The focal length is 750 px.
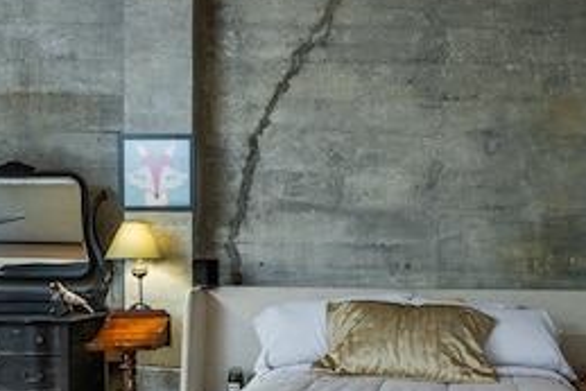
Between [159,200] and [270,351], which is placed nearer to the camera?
[270,351]

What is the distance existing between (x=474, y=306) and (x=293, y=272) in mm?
1114

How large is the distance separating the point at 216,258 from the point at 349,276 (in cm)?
76

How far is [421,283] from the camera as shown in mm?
4126

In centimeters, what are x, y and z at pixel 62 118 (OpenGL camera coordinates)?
(-128, 41, -463)

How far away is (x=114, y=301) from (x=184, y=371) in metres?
0.74

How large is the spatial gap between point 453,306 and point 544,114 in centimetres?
132

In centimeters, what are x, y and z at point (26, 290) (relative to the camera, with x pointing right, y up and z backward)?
(-147, -56, -452)

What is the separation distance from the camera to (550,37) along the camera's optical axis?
13.4 feet

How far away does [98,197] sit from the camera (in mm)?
4514

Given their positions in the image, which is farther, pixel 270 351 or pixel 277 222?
pixel 277 222

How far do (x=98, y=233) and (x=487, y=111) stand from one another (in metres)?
2.32

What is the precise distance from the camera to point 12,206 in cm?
453

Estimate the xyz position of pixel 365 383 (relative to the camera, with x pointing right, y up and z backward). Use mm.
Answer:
(305, -787, -3059)

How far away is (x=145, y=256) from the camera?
4.03 m

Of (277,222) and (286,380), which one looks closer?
(286,380)

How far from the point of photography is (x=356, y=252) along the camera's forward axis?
4216 mm

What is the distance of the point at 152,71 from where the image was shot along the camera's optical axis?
4.32 m

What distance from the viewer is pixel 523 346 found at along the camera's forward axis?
10.9ft

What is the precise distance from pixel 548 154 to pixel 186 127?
199 centimetres

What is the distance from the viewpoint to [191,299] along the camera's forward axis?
401 centimetres
